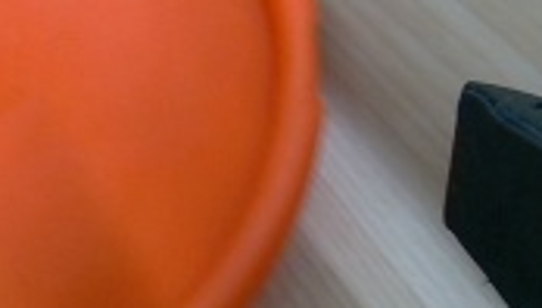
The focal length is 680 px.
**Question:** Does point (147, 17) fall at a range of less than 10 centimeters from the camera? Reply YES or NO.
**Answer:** NO

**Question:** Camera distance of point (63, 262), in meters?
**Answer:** approx. 0.123 meters

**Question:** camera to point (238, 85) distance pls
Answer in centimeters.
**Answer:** approx. 13.0 centimeters

